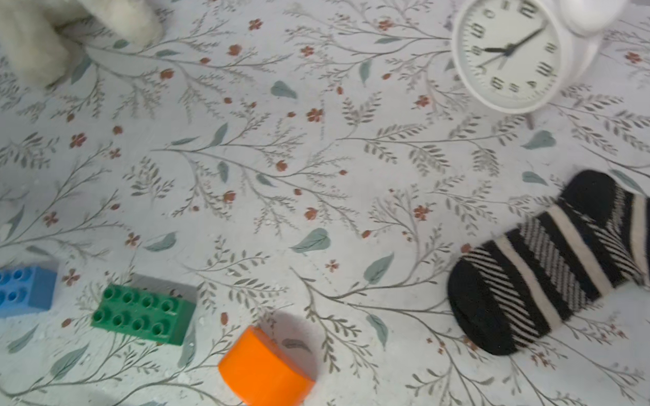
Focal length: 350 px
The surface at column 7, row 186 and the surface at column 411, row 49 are 41.7 centimetres apart.
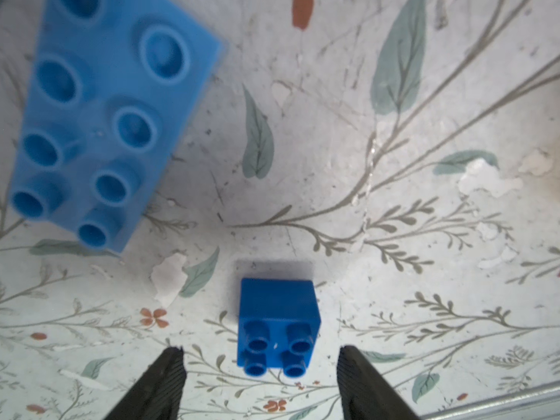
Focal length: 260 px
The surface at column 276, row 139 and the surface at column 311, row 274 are 5.4 centimetres apart.
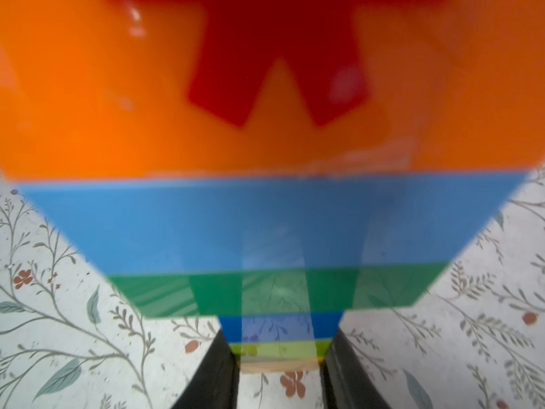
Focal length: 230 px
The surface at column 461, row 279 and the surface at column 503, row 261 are 3.9 centimetres apart.
